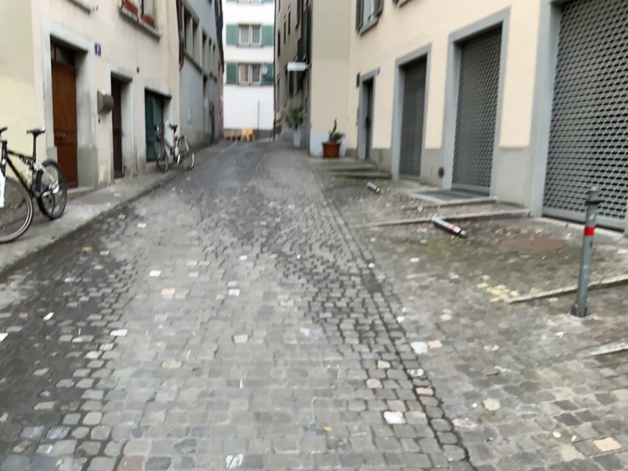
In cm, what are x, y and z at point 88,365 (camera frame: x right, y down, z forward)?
(-117, 69, 281)

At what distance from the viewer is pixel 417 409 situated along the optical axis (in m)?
2.53

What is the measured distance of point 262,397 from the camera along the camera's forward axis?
257cm

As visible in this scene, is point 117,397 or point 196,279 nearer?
point 117,397

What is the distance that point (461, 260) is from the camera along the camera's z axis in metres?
4.77

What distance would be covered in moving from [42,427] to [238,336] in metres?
1.22

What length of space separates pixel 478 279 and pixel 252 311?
1.86 metres

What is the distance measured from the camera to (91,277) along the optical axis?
4203mm

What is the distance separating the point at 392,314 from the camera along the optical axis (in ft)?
12.0

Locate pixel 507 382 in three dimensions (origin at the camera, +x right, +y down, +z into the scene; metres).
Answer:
(1.04, 0.77, 2.76)

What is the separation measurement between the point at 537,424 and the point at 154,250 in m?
3.67

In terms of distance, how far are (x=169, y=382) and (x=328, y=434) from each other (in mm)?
881

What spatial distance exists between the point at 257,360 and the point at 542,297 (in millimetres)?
2153

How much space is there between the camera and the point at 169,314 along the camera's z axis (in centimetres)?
351

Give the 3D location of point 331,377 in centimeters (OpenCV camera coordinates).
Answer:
(12, 75, 279)

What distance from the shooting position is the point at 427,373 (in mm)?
2873

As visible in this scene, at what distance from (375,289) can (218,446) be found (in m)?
2.19

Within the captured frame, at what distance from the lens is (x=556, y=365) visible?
2.91m

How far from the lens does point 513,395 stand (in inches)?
104
